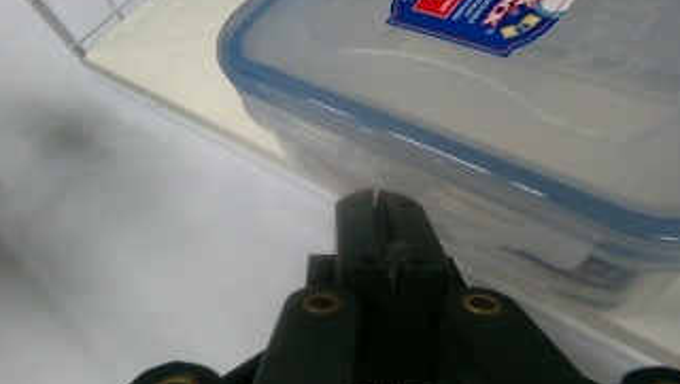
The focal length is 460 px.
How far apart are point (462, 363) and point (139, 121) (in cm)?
19.3

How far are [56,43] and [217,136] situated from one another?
0.15m

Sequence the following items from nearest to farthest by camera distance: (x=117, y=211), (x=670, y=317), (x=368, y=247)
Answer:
(x=368, y=247) < (x=670, y=317) < (x=117, y=211)

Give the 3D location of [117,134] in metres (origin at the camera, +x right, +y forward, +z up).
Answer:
(-0.103, 0.211, 0.026)

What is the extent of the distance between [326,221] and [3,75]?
22.5 cm

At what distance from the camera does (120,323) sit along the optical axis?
0.512ft

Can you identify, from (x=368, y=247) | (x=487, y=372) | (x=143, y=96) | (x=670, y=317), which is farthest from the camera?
(x=143, y=96)

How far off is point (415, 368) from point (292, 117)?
69 mm

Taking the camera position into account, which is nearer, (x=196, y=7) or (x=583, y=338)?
(x=583, y=338)

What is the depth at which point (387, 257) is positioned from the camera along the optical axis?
82 mm

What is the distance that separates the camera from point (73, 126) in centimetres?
22.1

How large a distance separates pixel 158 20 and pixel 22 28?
0.401 ft

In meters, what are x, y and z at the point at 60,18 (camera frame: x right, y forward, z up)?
(-0.172, 0.282, 0.107)

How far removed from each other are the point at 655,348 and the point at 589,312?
0.053 ft

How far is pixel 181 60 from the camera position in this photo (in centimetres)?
20.8

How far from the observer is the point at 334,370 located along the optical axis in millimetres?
59

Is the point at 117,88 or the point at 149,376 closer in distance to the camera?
the point at 149,376

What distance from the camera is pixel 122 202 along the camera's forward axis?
0.19m

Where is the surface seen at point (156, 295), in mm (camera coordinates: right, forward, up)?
(-65, 159, -37)

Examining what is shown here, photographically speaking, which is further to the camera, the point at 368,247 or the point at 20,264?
the point at 20,264

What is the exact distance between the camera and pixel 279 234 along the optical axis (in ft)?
0.54

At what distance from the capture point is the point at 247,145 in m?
0.18

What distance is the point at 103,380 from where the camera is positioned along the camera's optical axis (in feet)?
0.48
